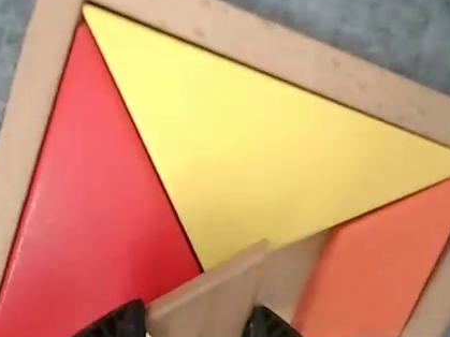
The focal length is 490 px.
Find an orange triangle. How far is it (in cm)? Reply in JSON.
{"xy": [382, 269], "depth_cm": 12.4}
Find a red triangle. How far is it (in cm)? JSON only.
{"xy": [98, 221], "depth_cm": 13.0}
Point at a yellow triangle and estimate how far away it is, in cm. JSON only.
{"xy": [265, 169], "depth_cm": 11.9}
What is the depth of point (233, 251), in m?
0.126
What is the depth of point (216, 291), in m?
0.116
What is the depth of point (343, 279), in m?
0.126
